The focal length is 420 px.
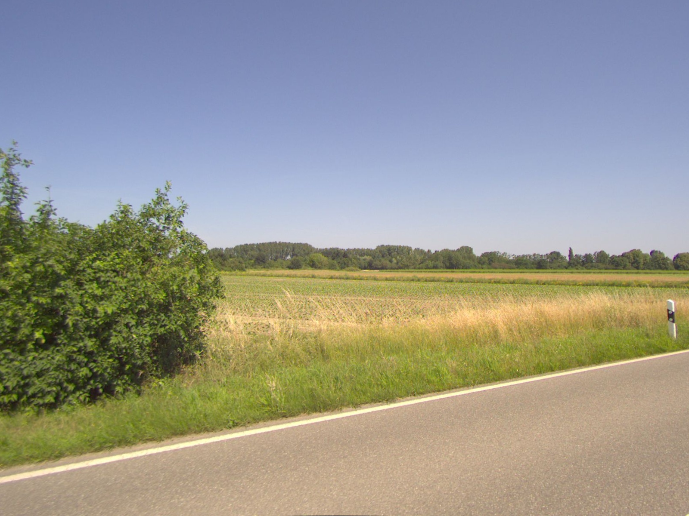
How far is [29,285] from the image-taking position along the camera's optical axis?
489cm

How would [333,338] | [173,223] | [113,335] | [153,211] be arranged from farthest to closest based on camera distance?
[333,338]
[173,223]
[153,211]
[113,335]

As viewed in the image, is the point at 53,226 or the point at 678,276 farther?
the point at 678,276

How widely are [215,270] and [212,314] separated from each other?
138 cm

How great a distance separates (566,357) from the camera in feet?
23.8

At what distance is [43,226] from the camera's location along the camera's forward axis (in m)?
4.90

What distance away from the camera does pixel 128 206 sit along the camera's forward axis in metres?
6.03

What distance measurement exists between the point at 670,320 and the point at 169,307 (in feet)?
41.2

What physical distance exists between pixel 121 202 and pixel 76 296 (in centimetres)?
161

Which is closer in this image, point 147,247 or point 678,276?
point 147,247

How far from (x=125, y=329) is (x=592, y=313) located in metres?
10.8

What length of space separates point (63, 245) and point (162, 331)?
4.89 feet

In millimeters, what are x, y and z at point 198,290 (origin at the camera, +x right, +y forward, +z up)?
(-2222, 6407, -482)

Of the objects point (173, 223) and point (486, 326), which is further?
point (486, 326)

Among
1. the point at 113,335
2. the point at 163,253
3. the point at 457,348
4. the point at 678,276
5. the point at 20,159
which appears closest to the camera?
the point at 20,159

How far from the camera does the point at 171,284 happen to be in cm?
540

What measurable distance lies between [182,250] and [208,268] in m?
0.43

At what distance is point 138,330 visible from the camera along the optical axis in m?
5.08

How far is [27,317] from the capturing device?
14.7ft

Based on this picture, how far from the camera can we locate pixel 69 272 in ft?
16.4

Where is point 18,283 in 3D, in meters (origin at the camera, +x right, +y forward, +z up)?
(-3.78, 4.86, -0.29)

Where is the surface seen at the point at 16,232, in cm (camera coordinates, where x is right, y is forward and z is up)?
(-383, 490, 29)

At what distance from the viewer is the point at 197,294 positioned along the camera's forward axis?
262 inches
